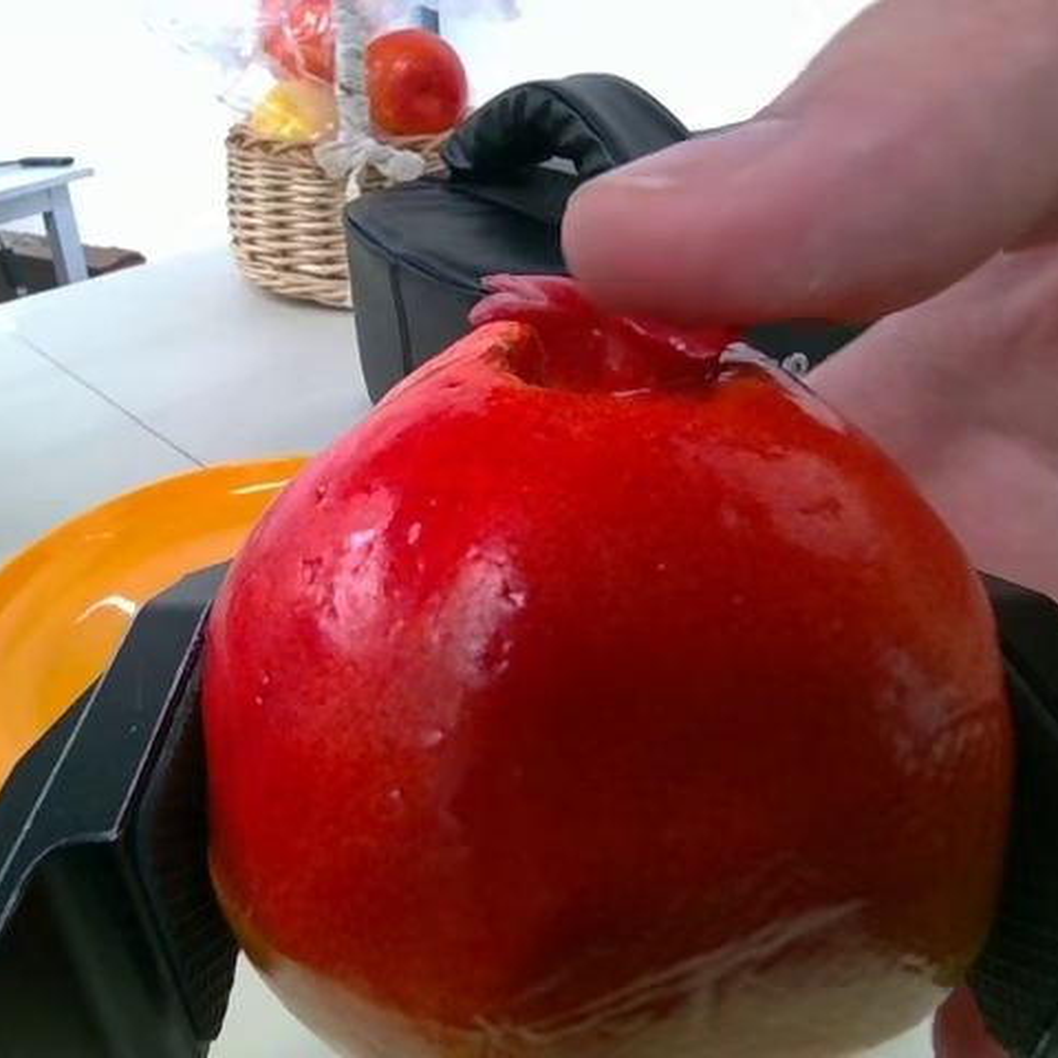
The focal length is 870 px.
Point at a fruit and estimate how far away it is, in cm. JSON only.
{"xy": [607, 726], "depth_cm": 5.4}
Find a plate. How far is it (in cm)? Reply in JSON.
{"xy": [45, 627], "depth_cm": 31.8}
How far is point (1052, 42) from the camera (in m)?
0.067
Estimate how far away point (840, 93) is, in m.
0.071
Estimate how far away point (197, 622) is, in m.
0.073
